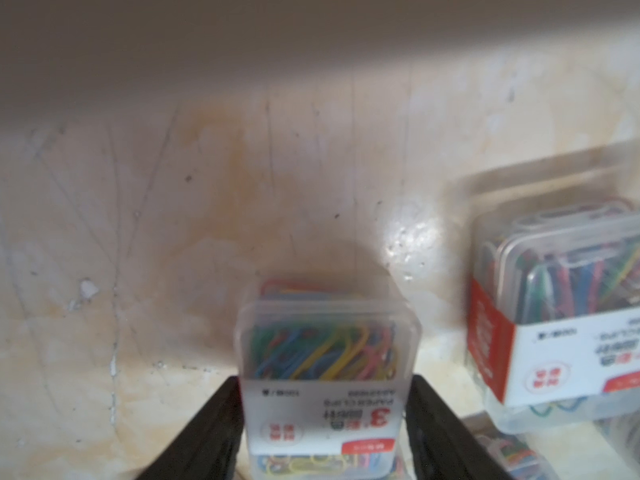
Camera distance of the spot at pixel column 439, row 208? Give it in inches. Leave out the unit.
3.3
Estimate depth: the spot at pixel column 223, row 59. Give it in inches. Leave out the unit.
2.5
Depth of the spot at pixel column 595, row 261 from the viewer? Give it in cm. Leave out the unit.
7.2
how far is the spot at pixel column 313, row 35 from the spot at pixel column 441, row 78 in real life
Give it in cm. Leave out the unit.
3.3
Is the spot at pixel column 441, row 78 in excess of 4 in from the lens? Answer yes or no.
No
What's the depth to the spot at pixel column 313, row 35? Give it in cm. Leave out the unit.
6.3
